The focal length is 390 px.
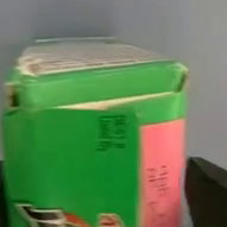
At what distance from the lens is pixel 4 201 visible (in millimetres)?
88

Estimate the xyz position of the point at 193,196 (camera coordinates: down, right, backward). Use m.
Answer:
(0.022, 0.020, -0.103)

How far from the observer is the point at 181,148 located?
0.091 metres

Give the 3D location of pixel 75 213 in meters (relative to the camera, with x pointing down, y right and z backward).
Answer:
(0.023, -0.009, -0.089)

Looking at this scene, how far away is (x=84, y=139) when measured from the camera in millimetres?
86

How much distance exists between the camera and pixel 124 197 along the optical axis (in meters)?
0.089

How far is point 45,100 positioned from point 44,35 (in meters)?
0.121

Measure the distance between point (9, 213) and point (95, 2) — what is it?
0.132 meters

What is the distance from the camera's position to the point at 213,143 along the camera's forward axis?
21.6 cm

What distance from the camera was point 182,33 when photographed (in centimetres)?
20.2

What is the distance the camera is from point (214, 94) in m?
0.210

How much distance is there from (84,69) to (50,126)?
15 millimetres

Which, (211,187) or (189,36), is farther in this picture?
(189,36)

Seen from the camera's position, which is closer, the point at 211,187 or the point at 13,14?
the point at 211,187

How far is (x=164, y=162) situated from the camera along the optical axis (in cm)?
8.9

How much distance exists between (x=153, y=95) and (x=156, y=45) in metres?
0.120

